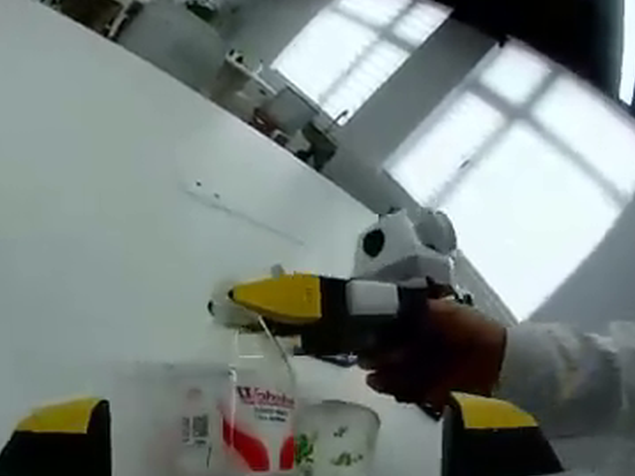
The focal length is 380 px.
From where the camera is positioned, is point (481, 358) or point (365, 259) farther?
point (365, 259)

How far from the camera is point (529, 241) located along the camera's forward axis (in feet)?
7.65

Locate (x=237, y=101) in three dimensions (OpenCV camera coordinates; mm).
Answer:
(-675, -1192, 3050)

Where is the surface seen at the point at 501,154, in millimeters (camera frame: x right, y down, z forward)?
(1441, -635, 2600)

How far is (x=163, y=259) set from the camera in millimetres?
325

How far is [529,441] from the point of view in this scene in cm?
7.4

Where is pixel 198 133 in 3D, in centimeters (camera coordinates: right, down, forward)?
(-23.2, -20.9, 69.5)

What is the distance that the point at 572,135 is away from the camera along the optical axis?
7.471ft

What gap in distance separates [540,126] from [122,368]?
307.8 centimetres

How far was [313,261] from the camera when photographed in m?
0.64

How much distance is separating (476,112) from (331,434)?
3121 mm

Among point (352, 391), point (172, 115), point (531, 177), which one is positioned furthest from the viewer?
point (531, 177)

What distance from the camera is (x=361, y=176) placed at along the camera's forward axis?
325.3 cm

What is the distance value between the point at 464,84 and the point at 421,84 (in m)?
0.41

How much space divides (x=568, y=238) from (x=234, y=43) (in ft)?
16.80

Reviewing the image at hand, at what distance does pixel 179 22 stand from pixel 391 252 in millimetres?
1567

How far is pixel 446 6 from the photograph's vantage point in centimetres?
319.6

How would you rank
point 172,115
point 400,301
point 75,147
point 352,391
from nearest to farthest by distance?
point 400,301 → point 75,147 → point 352,391 → point 172,115

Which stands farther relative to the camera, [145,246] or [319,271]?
[319,271]

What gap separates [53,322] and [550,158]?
116.80 inches

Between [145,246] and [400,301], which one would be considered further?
[145,246]

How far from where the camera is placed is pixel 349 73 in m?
3.70

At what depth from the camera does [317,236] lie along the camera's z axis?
0.77 metres
